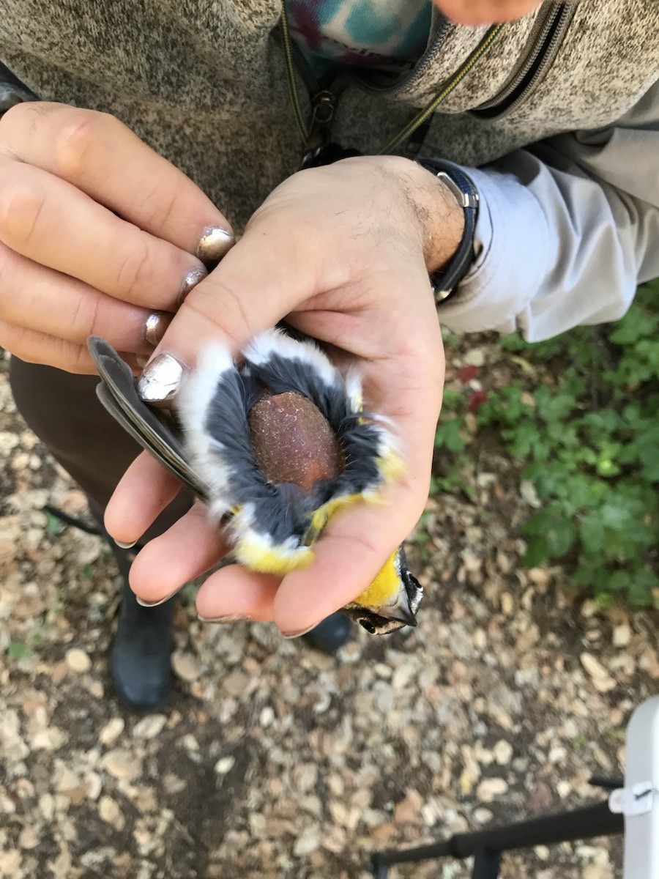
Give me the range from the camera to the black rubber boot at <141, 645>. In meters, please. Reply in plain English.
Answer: The distance between the lens and the black rubber boot at <141, 645> is 1.35m.
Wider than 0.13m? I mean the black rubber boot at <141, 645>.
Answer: no
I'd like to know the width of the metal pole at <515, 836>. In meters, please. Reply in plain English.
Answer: The span of the metal pole at <515, 836> from edge to edge is 0.03m.
